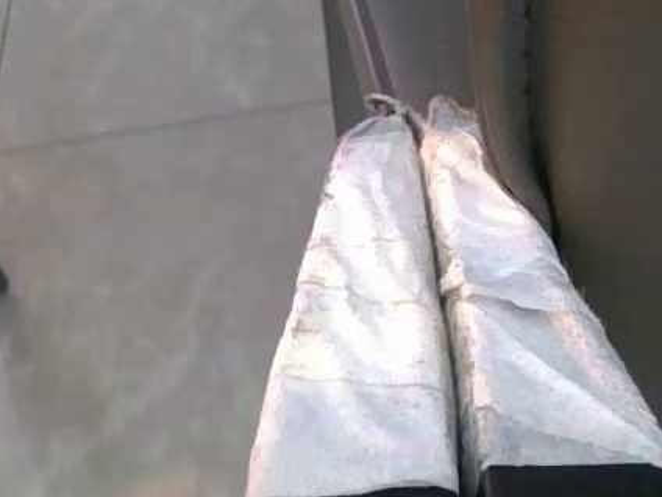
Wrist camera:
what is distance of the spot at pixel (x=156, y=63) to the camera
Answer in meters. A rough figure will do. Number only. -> 1.23
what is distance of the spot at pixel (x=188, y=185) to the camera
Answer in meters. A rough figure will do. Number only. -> 1.09
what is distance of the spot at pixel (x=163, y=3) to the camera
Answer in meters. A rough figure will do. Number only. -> 1.31
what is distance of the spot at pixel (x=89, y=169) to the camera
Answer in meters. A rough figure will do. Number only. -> 1.13
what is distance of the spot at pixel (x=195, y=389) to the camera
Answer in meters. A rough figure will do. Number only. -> 0.92
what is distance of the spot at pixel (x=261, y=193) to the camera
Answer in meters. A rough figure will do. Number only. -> 1.07
